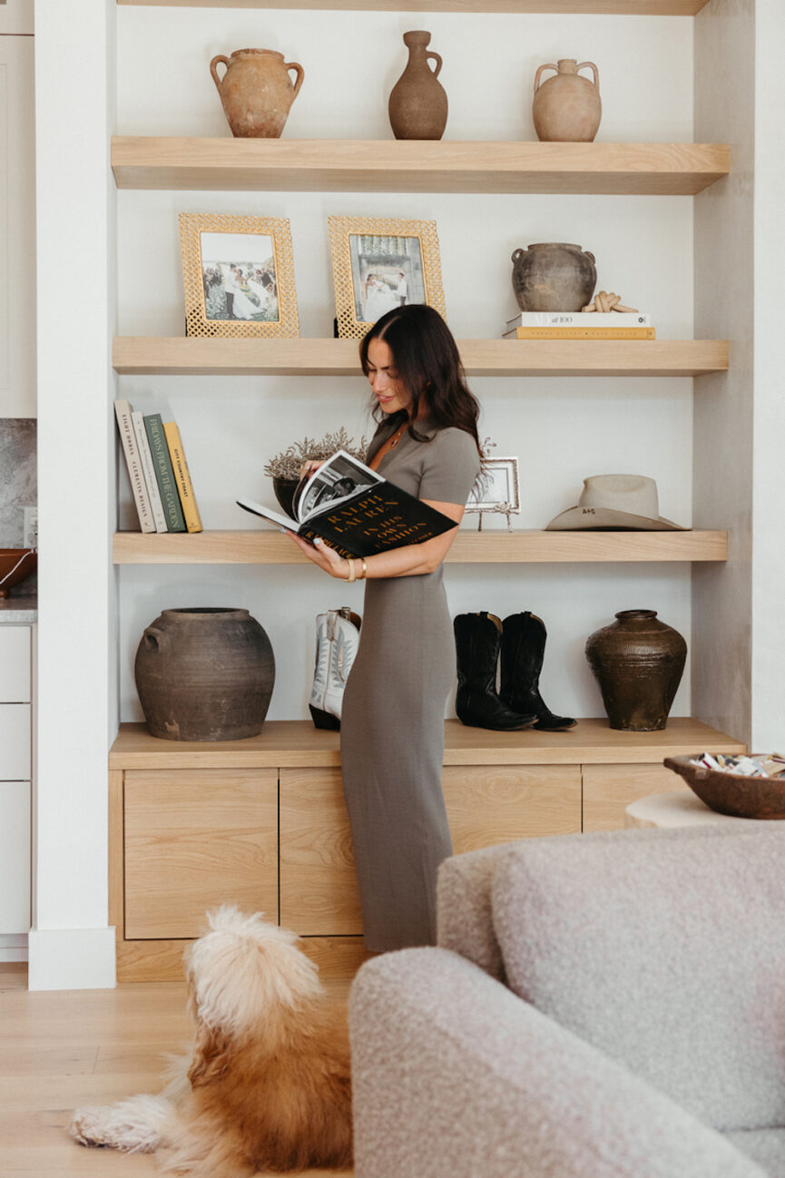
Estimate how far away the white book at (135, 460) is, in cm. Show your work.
Edge pixels: (121, 400), (148, 533)
Physical span ≈ 33.8 cm
Span in pixels = √((148 − 121)² + (533 − 400)²) = 136 px
Focal length ≈ 1110 px
Depth = focal length × physical span / span in pixels = 1110 × 33.8 / 136 = 275.9 cm
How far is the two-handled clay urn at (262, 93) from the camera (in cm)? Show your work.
Edge pixels: (211, 75), (304, 75)
Physical span ≈ 23.1 cm
Span in pixels = 304 − 211 = 93 px
Depth = focal length × physical span / span in pixels = 1110 × 23.1 / 93 = 275.7 cm
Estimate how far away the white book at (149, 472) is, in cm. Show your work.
Edge pixels: (136, 411), (162, 533)
Physical span ≈ 31.0 cm
Span in pixels = √((162 − 136)² + (533 − 411)²) = 125 px
Depth = focal length × physical span / span in pixels = 1110 × 31.0 / 125 = 275.3 cm
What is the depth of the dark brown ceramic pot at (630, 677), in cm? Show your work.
Edge pixels: (635, 609), (635, 731)
Physical span ≈ 31.4 cm
Span in pixels = 731 − 609 = 122 px
Depth = focal length × physical span / span in pixels = 1110 × 31.4 / 122 = 285.7 cm
